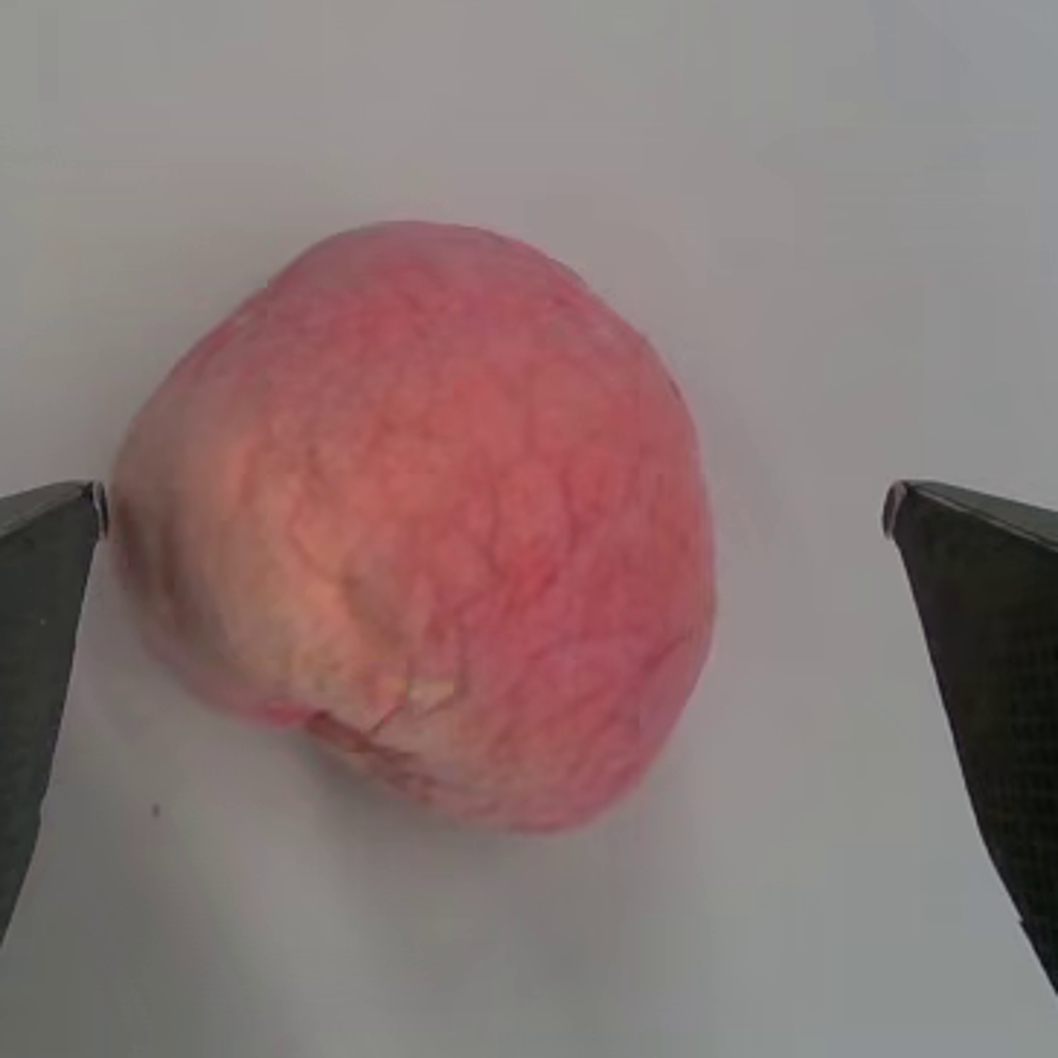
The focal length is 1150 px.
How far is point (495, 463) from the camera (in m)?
0.098
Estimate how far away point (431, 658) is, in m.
0.091
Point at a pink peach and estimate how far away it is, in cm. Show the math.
Position in the image: (411, 521)
Endpoints: (325, 740), (552, 262)
Apparent size = √((552 - 325)² + (740 - 262)²) = 529 px
Physical size ≈ 4.7 cm
Distance = focal length · physical size / apparent size = 1150 · 4.7 / 529 = 10.2 cm
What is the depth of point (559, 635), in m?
0.099
